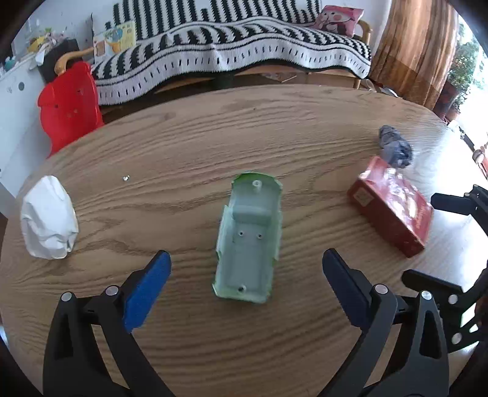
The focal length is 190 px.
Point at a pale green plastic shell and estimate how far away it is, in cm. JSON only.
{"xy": [249, 238], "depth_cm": 11.2}
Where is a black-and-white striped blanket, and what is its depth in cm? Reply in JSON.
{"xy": [231, 51], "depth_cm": 57.9}
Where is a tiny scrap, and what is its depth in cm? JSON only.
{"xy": [125, 178], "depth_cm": 16.3}
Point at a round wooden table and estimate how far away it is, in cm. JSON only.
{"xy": [189, 143], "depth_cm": 18.5}
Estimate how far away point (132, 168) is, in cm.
17.0
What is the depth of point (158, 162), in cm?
17.3
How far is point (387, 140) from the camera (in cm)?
16.5
